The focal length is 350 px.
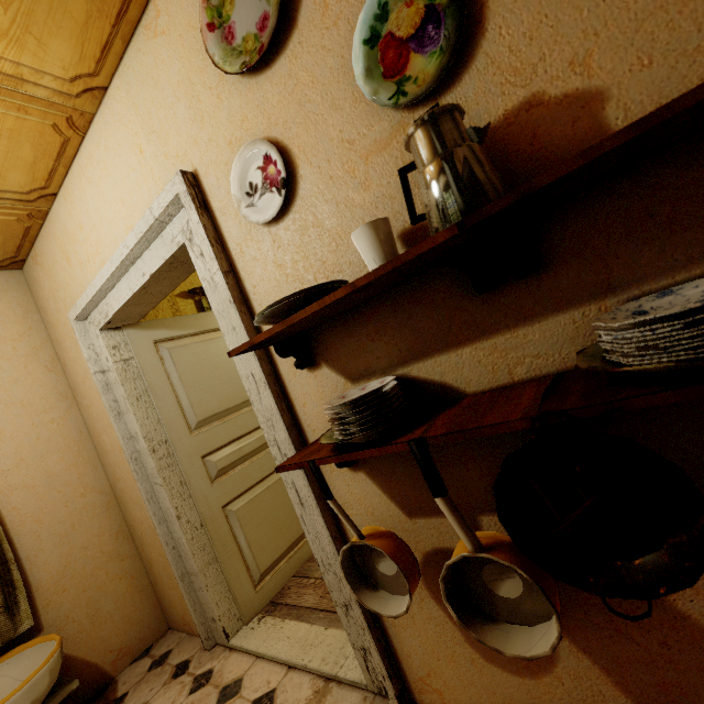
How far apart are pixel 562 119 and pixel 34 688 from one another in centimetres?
300

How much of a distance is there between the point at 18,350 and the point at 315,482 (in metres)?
2.53

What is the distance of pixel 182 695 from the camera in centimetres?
195

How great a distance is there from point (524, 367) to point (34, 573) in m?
3.08

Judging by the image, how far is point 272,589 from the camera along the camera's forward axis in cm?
246

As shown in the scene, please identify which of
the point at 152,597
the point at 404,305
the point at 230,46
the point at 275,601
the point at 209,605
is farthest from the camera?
the point at 152,597

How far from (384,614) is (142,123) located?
2093 millimetres

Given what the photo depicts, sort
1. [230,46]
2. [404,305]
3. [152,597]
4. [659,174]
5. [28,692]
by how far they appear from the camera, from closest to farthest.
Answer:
[659,174], [404,305], [230,46], [28,692], [152,597]

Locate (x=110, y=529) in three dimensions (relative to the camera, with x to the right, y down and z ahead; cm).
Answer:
(-176, 130, 257)

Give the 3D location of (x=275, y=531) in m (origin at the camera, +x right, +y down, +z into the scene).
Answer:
(-0.57, 1.34, 2.62)

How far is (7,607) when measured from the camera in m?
2.02

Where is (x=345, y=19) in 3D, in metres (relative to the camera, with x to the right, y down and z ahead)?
(-0.02, -0.91, 0.96)

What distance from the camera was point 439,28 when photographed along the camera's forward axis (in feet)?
2.75

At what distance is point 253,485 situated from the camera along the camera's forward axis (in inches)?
103

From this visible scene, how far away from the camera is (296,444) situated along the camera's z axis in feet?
4.54

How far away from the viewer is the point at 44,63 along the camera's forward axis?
140cm

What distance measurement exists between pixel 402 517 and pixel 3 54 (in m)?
2.26

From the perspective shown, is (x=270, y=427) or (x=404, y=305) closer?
(x=404, y=305)

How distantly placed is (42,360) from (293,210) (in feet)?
8.35

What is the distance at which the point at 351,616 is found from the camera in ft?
4.89

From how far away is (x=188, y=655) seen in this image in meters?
2.26

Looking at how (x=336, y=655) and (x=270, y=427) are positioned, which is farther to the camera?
(x=336, y=655)

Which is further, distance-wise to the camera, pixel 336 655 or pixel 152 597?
pixel 152 597
